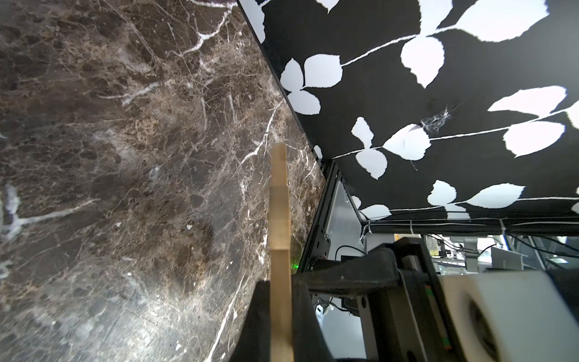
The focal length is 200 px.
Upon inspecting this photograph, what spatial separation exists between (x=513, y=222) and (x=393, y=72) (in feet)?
1.721

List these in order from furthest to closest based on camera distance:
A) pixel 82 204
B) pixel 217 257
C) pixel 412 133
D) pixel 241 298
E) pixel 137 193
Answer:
pixel 412 133, pixel 241 298, pixel 217 257, pixel 137 193, pixel 82 204

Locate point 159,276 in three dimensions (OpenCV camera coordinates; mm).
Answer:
(-130, 97, 210)

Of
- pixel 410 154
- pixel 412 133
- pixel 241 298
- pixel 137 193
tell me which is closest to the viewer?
pixel 137 193

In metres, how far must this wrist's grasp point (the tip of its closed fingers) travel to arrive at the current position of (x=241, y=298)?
0.229

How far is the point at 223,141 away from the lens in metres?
0.298

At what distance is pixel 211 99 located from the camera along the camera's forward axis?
11.49 inches

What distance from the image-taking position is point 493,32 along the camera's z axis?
0.334m

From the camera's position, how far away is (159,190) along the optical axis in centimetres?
22.1

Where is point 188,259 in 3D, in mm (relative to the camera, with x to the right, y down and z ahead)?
(-111, 91, 236)

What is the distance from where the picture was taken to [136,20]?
22.5cm

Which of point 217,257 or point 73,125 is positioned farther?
point 217,257

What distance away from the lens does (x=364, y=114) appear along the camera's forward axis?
502 millimetres

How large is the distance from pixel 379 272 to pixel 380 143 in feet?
1.544

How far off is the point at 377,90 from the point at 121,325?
0.543 m

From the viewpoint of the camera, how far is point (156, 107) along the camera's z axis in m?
0.230

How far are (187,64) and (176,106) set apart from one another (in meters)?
0.062

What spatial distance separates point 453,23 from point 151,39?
0.464 m

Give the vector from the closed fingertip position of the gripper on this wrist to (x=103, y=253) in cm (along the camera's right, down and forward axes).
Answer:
(-15.9, 1.4, 8.3)

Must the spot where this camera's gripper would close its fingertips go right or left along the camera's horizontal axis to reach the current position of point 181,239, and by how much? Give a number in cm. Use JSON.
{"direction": "left", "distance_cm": 11.7}

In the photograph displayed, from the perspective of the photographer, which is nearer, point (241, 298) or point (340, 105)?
point (241, 298)

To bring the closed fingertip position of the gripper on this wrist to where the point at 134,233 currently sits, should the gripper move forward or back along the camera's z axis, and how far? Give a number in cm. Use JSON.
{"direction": "forward", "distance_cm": 10.3}

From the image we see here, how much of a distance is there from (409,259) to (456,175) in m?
0.525

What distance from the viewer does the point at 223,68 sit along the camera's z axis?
1.038 feet

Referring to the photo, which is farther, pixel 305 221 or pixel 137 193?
pixel 305 221

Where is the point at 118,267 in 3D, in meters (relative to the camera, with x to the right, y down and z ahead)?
(-0.151, 0.079, 0.185)

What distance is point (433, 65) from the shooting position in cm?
39.1
